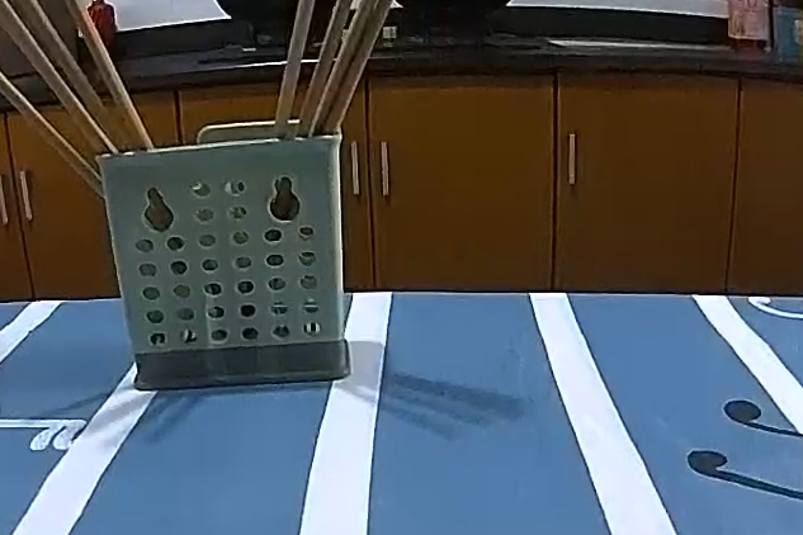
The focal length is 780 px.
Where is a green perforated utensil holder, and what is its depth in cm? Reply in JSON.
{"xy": [228, 254], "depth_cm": 42.2}
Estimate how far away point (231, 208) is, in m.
0.410
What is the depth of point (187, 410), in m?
0.429
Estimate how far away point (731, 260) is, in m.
1.580
